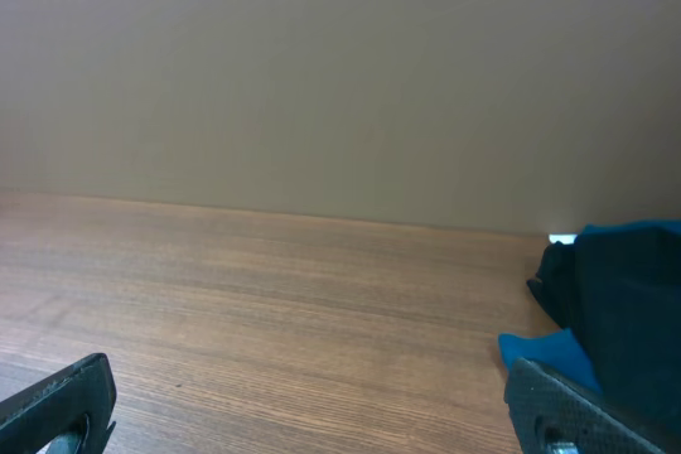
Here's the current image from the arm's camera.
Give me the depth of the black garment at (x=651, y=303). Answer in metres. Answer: 0.364m.
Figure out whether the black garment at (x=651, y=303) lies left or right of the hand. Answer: Right.
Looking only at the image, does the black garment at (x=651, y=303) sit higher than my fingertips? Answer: Yes.
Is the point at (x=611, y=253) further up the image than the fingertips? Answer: Yes.
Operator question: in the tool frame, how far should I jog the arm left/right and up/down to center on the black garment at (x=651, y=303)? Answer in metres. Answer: 0.297m to the right, 0.143m down.
